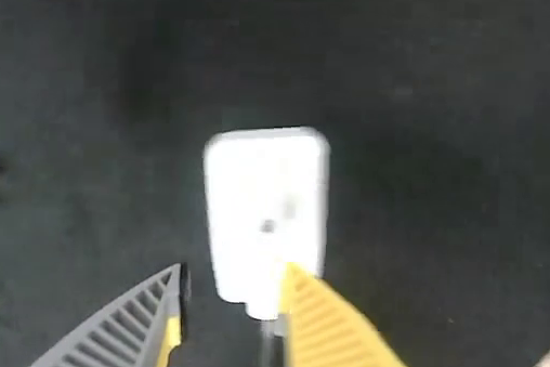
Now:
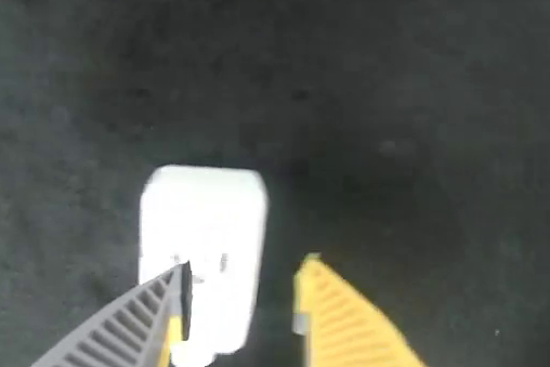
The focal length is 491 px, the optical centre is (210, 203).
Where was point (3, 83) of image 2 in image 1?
[50, 81]
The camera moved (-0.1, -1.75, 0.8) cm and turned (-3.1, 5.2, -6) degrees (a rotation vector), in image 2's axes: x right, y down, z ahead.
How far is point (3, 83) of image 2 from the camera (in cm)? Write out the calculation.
In image 1: (50, 81)
Lens distortion: small
With the camera's turn undone = (50, 81) rotated by (3.1, -5.2, 6) degrees = (12, 28)
Disparity in y = 28 − 83 = -55 px
Pixels from centre = 28 − 203 = -175 px
Depth = (focal length × move down − pixels from centre × move ahead) / disparity = (491 × (-1.75) − (-175) × 0.8) / (-55) = (-859.25 − (-140)) / (-55) = -719.25 / (-55) = 13.1 cm
